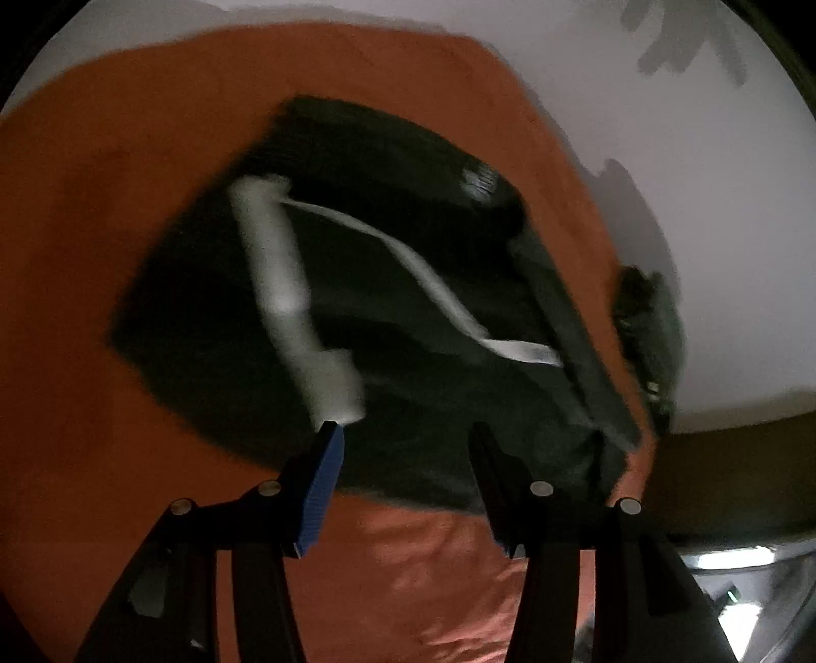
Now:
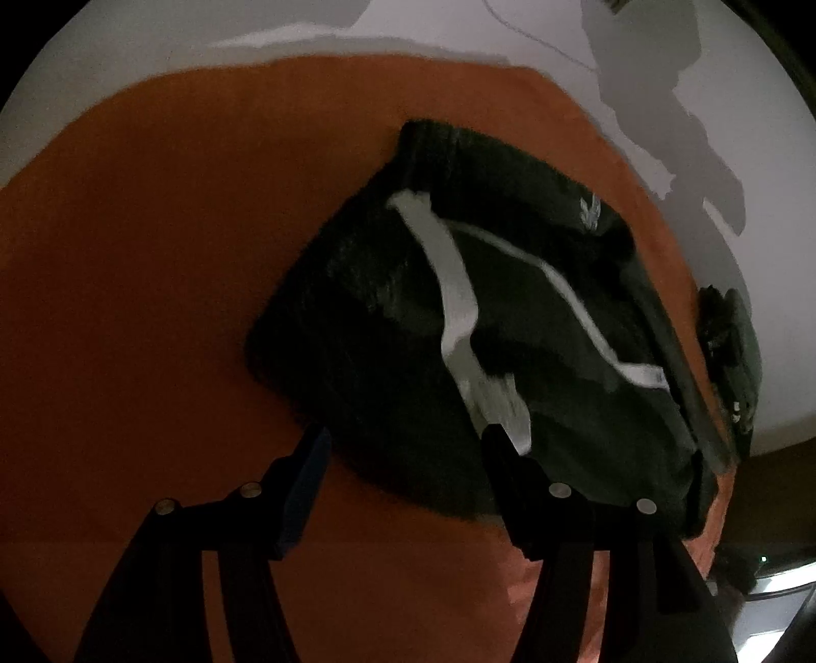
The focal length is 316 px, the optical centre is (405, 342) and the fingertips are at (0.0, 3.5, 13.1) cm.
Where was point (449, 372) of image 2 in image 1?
[273, 349]
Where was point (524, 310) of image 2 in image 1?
[366, 286]
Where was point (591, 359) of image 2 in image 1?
[448, 334]
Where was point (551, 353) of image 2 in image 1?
[399, 329]
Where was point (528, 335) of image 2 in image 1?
[370, 311]
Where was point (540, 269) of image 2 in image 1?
[387, 244]
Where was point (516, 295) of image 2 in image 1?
[359, 271]
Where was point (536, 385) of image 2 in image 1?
[381, 361]
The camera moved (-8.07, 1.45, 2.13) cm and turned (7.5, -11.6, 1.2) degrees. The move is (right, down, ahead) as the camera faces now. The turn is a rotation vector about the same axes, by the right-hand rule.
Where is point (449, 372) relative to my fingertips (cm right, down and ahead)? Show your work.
Same point in image 1: (273, 349)
Lens distortion: small
Without the rotation = (273, 349) rotated by (-7.5, 11.6, -1.2) degrees = (343, 391)
Shift in x = 343 − 449 = -106 px
Pixels from centre = 343 − 405 = -62 px
Depth = (focal length × move right − pixels from centre × move ahead) ÷ shift = (316 × (-8.07) − (-62) × 2.13) ÷ (-106) = (-2550.12 − (-132.06)) ÷ (-106) = -2418.06 ÷ (-106) = 22.8 cm
Right of the camera = (x − centre x) × depth ÷ focal length = (449 − 405) × 22.8 ÷ 316 = 3.2 cm
Down from the camera = (y − centre y) × depth ÷ focal length = (372 − 342) × 22.8 ÷ 316 = 2.2 cm
From the fingertips = (right, down, depth) − fingertips = (3.2, 2.2, 22.8) − (0.0, 3.5, 13.1) = (3.2, -1.3, 9.7) cm
Between the fingers? no
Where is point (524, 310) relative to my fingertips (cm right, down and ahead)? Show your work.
Same point in image 1: (366, 286)
Lens distortion: too large to triangulate
Estimated depth ≈ 25.5 cm
Right of the camera ≈ 10.1 cm
Down from the camera ≈ -2.8 cm
From the fingertips = (right, down, depth) − fingertips = (10.1, -2.8, 25.5) − (0.0, 3.5, 13.1) = (10.1, -6.3, 12.4) cm
Between the fingers? no
